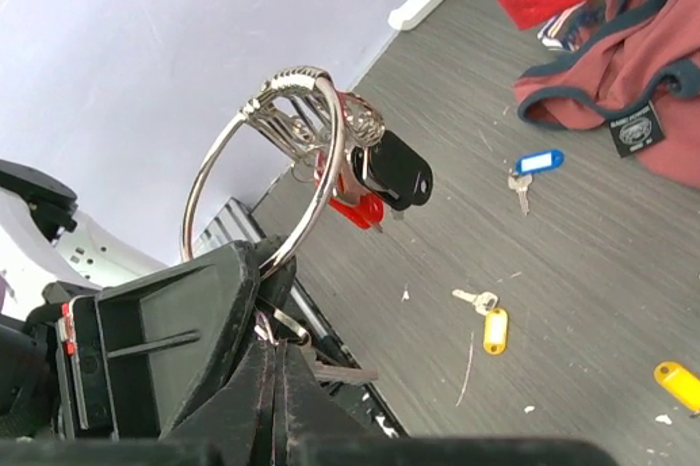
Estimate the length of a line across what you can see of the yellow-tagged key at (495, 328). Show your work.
Physical size ≈ 4.6 cm
Edges: (495, 309), (495, 354)
Size in the image = 354 - 309 = 45 px
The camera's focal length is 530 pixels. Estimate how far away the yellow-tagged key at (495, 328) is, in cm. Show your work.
Depth = focal length · physical size / size in the image = 530 · 4.6 / 45 = 54.2 cm
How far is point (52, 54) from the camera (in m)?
0.667
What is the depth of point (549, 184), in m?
0.559
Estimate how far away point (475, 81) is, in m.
0.659
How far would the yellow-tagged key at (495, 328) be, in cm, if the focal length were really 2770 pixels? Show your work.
Depth = focal length · physical size / size in the image = 2770 · 4.6 / 45 = 283.2 cm
